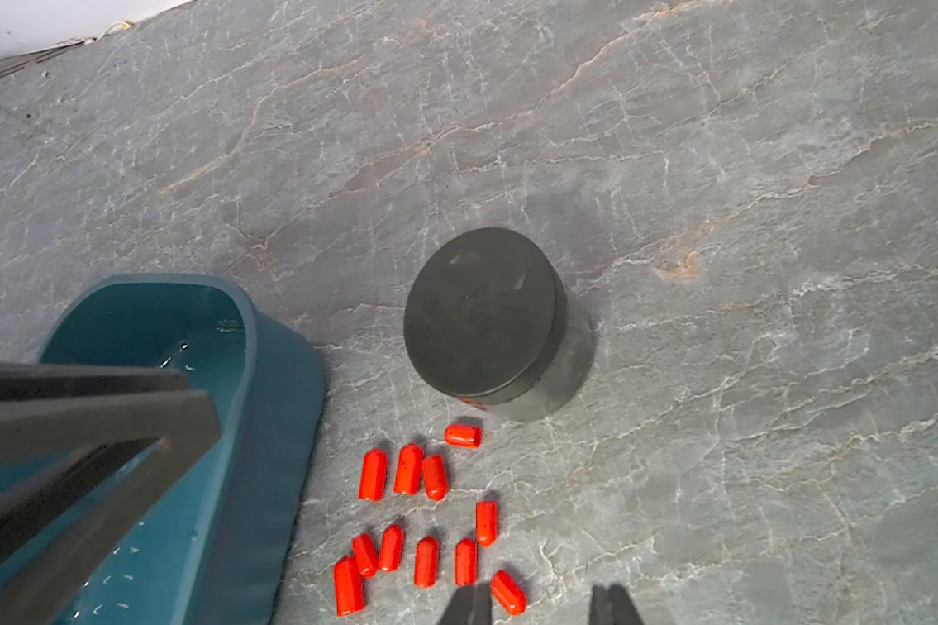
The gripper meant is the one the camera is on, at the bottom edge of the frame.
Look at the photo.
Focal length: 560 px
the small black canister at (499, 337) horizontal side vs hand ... Left
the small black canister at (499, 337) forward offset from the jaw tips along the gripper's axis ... 12.7 cm
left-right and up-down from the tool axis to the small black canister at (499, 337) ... Left: 1.5 cm, down: 2.0 cm
